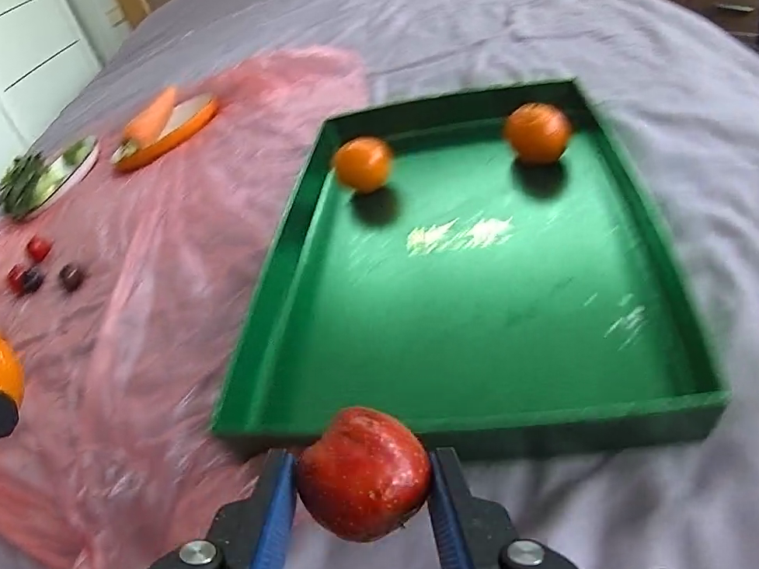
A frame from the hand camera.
**Nudge the carrot near (151, 120) a little leftward in the picture: are the red apple near (363, 477) and the carrot near (151, 120) then further apart or closer together?
(A) closer together
(B) further apart**
(B)

**Which direction would be a mistaken instruction for sliding from the red apple near (363, 477) over to the carrot near (151, 120) in this image, left or right?
(A) left
(B) right**
(B)

**What sign is the orange dish near (189, 116)'s horizontal offset from centre if leftward counts as positive, positive or negative?
(A) positive
(B) negative**
(A)

